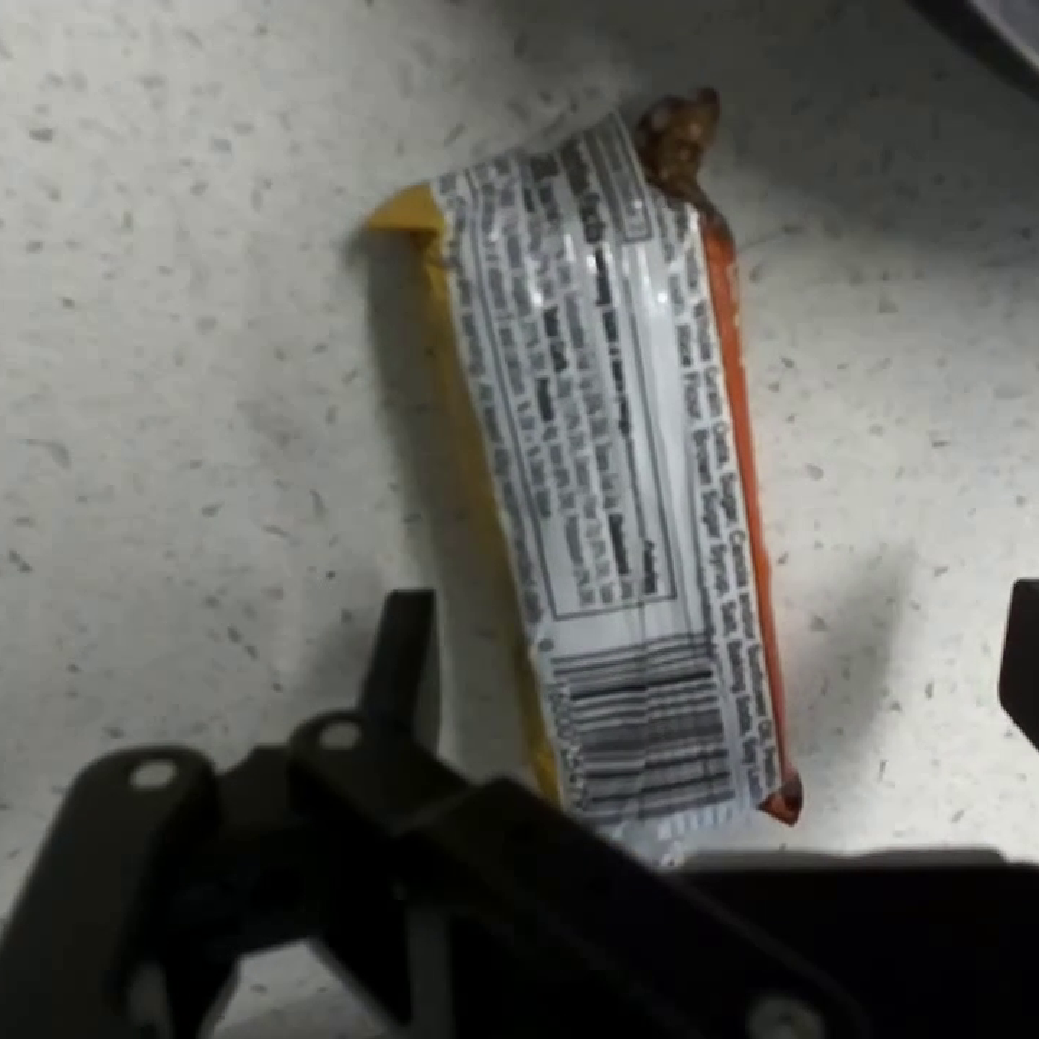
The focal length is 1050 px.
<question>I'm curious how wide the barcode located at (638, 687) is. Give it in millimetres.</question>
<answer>23</answer>
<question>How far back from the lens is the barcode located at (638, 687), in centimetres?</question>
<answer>15.6</answer>
